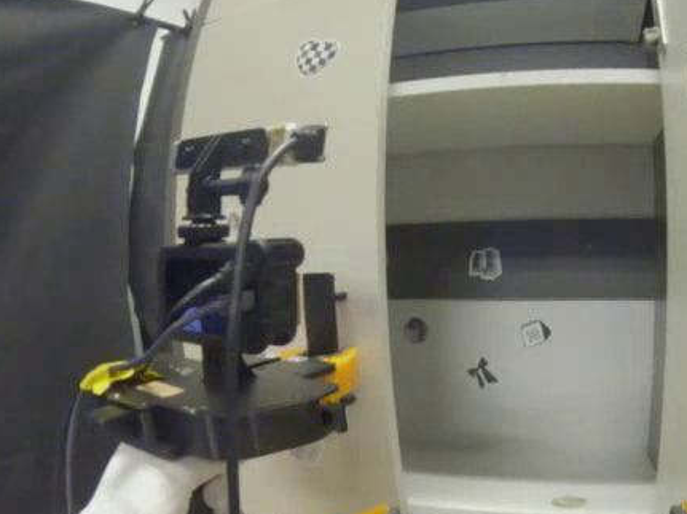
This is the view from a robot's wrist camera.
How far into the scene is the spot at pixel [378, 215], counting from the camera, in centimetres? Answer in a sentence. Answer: It's 44 cm away.
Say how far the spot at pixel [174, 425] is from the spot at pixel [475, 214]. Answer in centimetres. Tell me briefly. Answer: 57 cm
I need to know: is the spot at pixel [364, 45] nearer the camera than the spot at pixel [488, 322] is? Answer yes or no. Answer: yes
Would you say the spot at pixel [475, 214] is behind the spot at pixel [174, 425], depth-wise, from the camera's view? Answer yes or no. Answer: yes
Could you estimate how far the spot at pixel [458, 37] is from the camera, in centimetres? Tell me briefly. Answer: 65 cm, roughly.
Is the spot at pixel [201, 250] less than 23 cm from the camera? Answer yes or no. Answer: no
